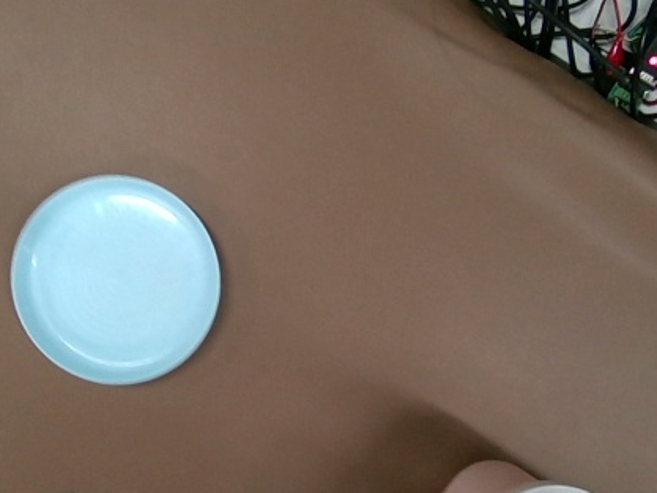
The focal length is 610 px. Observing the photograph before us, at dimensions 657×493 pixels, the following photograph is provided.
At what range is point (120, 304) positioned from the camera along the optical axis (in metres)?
0.55

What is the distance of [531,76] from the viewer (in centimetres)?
59.1

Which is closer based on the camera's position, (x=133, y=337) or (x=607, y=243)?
(x=133, y=337)

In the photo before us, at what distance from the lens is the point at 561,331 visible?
591 mm

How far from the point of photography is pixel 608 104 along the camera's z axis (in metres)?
0.60

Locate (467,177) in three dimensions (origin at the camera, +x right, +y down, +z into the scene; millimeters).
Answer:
(129, -64, 585)

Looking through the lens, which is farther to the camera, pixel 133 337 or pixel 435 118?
pixel 435 118

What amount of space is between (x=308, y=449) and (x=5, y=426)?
11.20 inches

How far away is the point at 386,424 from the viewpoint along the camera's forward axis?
0.57 meters

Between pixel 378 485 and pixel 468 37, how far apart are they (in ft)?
1.41

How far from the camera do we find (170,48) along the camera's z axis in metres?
0.56

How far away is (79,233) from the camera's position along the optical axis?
544 millimetres

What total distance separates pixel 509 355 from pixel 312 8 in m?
0.37

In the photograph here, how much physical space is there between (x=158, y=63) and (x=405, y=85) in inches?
8.94

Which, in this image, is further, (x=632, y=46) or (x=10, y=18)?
(x=632, y=46)

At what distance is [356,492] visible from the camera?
1.868 ft

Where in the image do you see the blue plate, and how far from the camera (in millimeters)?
(115, 279), 546 millimeters

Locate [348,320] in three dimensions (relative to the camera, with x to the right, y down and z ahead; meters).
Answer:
(0.019, 0.070, 0.573)
